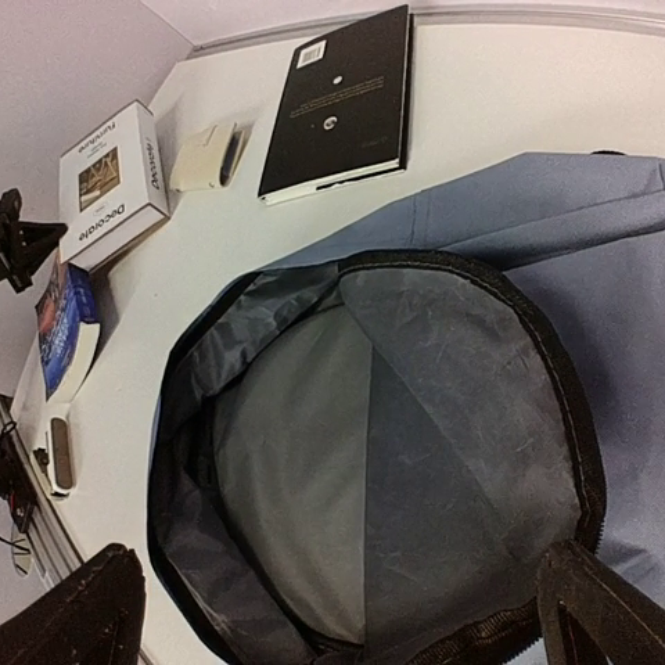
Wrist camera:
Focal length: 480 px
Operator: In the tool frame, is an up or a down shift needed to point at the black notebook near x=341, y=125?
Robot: Up.
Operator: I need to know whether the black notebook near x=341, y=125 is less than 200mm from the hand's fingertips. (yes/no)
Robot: No.
